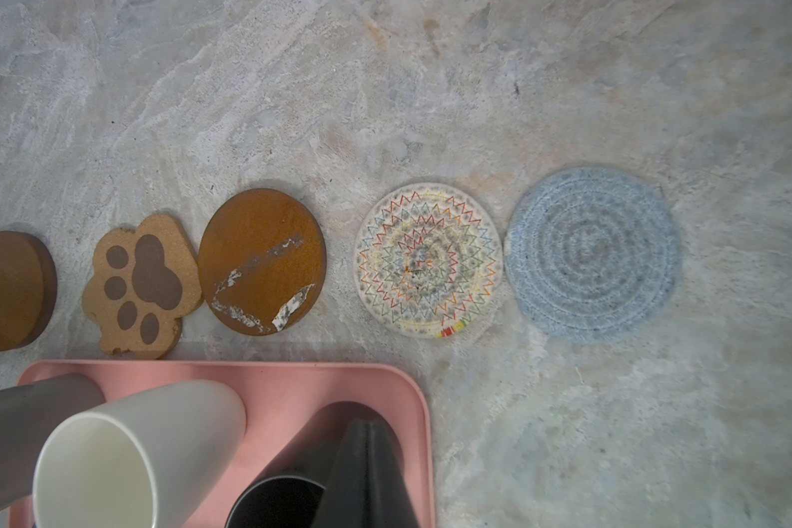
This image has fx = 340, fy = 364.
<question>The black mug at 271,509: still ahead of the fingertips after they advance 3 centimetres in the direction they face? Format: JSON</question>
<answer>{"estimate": true}</answer>
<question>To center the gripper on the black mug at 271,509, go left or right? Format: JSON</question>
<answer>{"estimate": "left"}</answer>
